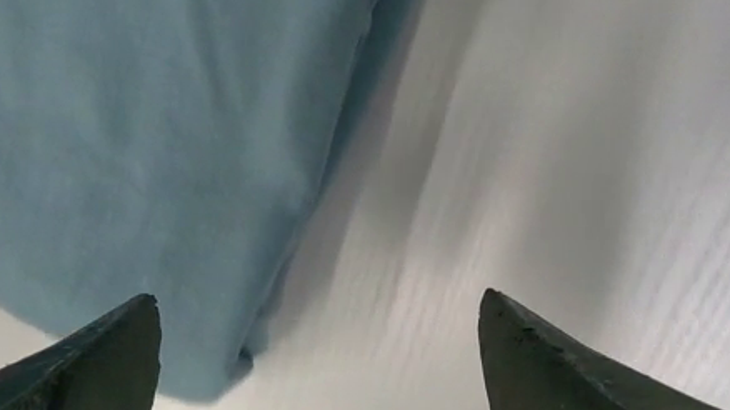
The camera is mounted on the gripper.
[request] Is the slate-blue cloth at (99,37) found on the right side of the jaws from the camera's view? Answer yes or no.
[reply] No
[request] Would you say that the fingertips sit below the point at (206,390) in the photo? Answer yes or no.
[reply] No
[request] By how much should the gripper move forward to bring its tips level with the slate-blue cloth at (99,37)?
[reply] 12.1 centimetres
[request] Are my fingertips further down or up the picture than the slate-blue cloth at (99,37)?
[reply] Down
